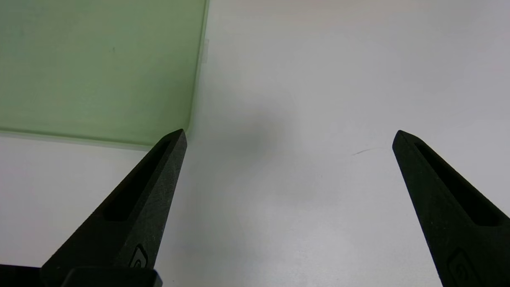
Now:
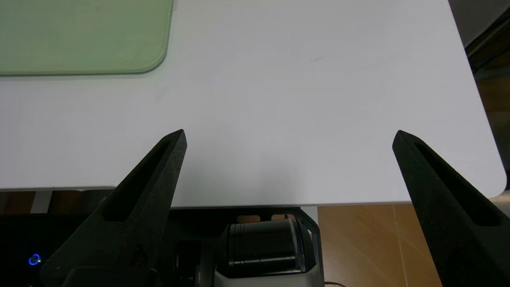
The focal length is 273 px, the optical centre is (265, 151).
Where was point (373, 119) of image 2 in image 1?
[406, 228]
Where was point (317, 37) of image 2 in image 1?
[362, 118]
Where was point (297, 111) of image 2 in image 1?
[328, 210]
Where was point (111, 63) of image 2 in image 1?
[129, 127]
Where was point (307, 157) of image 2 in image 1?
[331, 264]
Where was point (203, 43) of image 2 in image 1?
[232, 112]
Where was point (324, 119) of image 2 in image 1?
[355, 222]
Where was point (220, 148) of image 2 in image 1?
[242, 243]
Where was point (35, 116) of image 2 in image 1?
[49, 184]
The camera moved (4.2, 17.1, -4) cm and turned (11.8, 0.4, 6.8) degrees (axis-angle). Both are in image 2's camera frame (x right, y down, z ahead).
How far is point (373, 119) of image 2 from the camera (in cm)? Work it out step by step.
In image 1: (406, 228)
Lens distortion: small
With the camera's turn undone = (406, 228) rotated by (-11.8, -0.4, -6.8) degrees = (427, 274)
Parallax in y = 274 - 119 = 155 px
Pixels from centre = 274 - 151 = 123 px
Depth = (focal length * move down - pixels from centre * move ahead) / parallax = (273 * 17.1 - 123 * (-4)) / 155 = (4668.3 - (-492)) / 155 = 5160.3 / 155 = 33.3 cm
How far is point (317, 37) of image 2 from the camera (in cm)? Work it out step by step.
In image 1: (362, 118)
Lens distortion: small
With the camera's turn undone = (362, 118) rotated by (-11.8, -0.4, -6.8) degrees = (358, 163)
Parallax in y = 163 - 37 = 126 px
Pixels from centre = 163 - 151 = 12 px
Depth = (focal length * move down - pixels from centre * move ahead) / parallax = (273 * 17.1 - 12 * (-4)) / 126 = (4668.3 - (-48)) / 126 = 4716.3 / 126 = 37.4 cm
